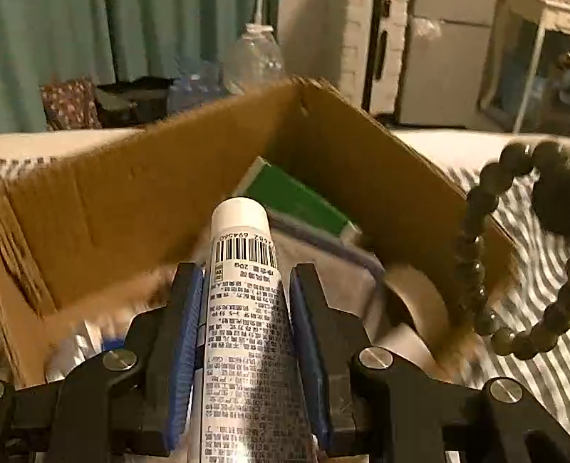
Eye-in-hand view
Okay, pixel (211,325) versus pixel (292,85): which one's closer to the camera? Use a full sentence. Answer: Of pixel (211,325) and pixel (292,85), the one in front from the camera's view is pixel (211,325).
Okay, pixel (555,9) versus pixel (434,263): which one's closer to the camera? Use a full sentence. Answer: Looking at pixel (555,9) and pixel (434,263), what sits nearer the lens is pixel (434,263).
14 cm: is pixel (43,172) farther than that from the camera? (Y/N) Answer: Y.
Which object has the greater depth, pixel (271,453) or pixel (444,100)? Use a full sentence. Answer: Of the pair pixel (271,453) and pixel (444,100), the one farther out is pixel (444,100).
how far between pixel (211,325) and pixel (43,172)
Use a full sentence. Answer: Pixel (211,325) and pixel (43,172) are 19.0 cm apart.
